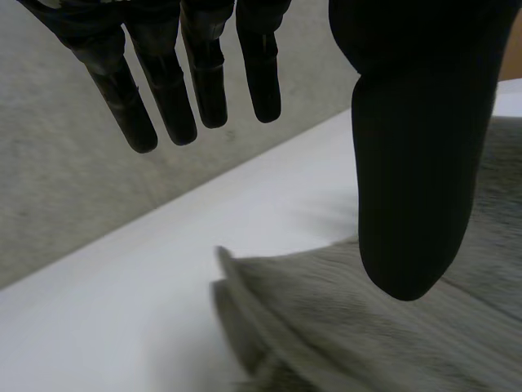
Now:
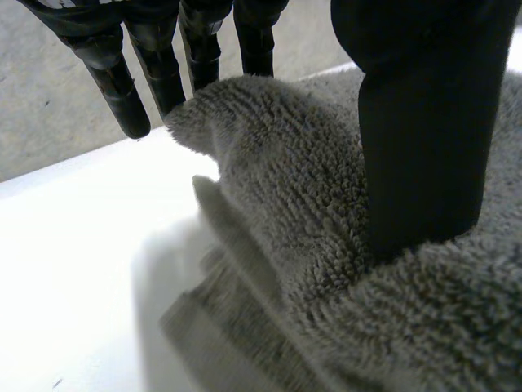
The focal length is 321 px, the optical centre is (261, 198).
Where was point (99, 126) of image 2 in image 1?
[79, 226]
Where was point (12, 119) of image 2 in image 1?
out of view
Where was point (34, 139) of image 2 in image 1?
[11, 251]
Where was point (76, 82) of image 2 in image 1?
[52, 189]
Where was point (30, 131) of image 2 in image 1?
[6, 244]
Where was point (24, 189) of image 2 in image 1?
[6, 314]
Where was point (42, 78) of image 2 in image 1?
[17, 191]
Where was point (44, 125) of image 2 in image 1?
[21, 236]
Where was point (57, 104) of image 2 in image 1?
[34, 213]
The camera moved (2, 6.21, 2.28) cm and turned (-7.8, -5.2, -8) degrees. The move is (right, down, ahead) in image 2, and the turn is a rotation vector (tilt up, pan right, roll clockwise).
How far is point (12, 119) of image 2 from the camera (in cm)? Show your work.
In image 1: out of view, so can't triangulate
Estimated depth ≈ 53.9 cm
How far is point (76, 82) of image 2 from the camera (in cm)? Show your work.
In image 1: (52, 189)
Lens distortion: small
With the camera's turn undone = (52, 189) rotated by (7.8, 5.2, 8) degrees = (94, 120)
Shift in y = 120 − 82 = 38 px
Pixels from centre = 120 − 198 = -78 px
Depth = (focal length × move down − pixels from centre × move ahead) / shift = (321 × 6.21 − (-78) × 2.28) / 38 = (1993.41 − (-177.84)) / 38 = 2171.25 / 38 = 57.1 cm
